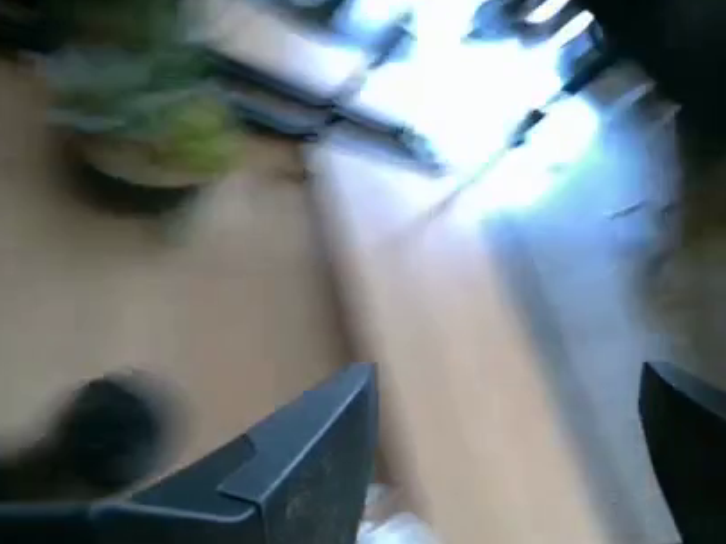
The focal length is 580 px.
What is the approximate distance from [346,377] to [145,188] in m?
0.32

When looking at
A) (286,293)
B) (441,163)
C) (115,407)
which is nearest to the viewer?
(115,407)

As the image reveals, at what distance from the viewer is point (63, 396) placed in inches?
13.01

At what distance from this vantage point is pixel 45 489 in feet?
0.72

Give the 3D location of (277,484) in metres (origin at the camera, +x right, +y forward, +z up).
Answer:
(-0.009, 0.063, -0.023)

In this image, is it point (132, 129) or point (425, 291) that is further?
point (425, 291)

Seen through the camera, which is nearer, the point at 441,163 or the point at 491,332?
the point at 491,332

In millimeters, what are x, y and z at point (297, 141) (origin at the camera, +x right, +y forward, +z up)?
(-58, 558, 121)

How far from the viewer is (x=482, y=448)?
429 mm

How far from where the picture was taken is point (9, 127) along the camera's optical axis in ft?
1.30

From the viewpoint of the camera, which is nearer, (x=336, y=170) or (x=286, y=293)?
(x=286, y=293)

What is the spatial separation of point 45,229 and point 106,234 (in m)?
0.03

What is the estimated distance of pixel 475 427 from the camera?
43.7 centimetres

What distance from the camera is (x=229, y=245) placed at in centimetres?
44.8

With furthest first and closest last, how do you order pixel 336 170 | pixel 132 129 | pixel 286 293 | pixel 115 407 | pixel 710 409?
pixel 336 170 → pixel 286 293 → pixel 132 129 → pixel 115 407 → pixel 710 409

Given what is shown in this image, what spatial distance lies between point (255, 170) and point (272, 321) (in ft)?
0.47

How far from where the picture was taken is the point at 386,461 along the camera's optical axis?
1.253ft

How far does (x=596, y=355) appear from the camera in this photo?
2.07 metres

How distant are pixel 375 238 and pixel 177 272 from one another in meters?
0.15

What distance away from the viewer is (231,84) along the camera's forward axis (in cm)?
53.3

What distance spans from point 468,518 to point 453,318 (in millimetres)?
167

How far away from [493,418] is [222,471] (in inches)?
16.41

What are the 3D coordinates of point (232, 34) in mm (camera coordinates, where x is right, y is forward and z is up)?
(-119, 571, 222)
